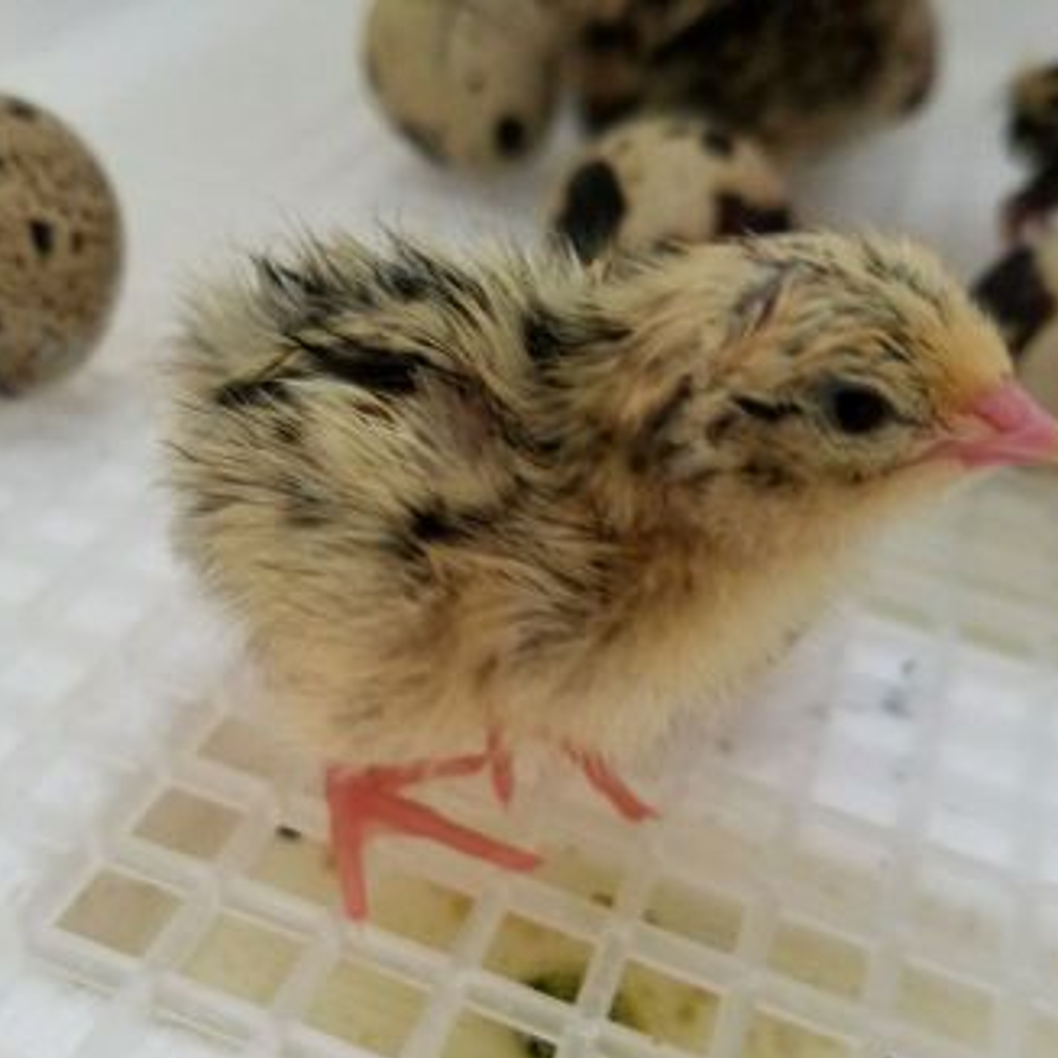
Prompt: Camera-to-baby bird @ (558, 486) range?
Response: 187 mm.

